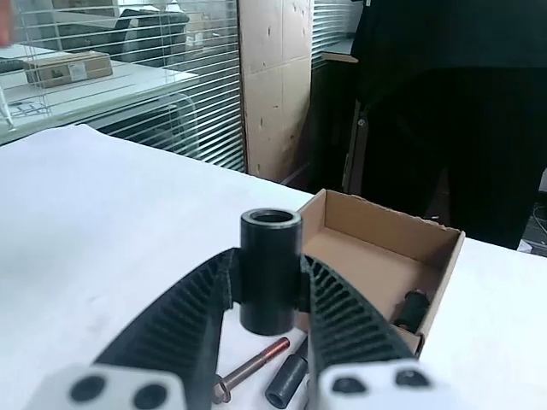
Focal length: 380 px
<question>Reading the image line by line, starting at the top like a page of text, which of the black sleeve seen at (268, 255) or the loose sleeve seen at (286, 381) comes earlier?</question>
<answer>The black sleeve.</answer>
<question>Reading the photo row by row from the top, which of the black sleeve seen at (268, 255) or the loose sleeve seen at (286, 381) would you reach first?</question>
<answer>The black sleeve.</answer>
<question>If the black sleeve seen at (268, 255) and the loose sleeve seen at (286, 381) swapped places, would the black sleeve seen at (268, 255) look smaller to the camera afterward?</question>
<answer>Yes.</answer>
